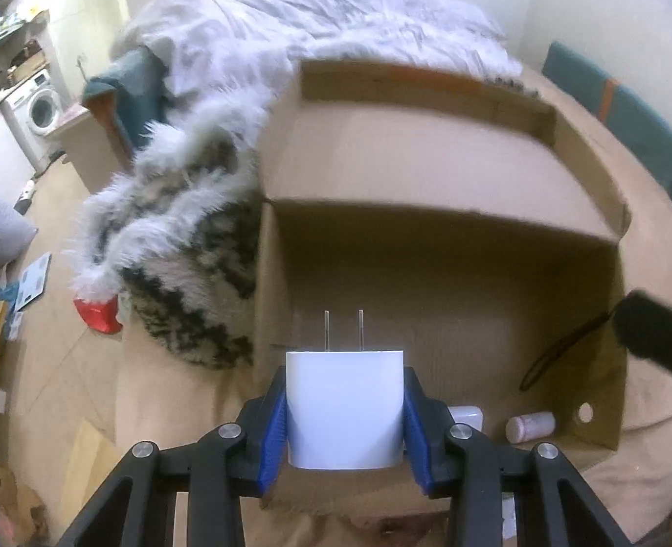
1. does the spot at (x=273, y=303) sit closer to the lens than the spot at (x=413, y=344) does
yes
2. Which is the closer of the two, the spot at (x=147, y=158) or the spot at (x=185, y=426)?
the spot at (x=185, y=426)
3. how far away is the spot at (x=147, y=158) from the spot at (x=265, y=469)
33.8 cm
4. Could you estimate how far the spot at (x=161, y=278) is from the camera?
22.2 cm
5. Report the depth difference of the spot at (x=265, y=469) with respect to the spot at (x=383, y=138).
-15.7 cm
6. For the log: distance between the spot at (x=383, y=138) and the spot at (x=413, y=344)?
17.5 cm
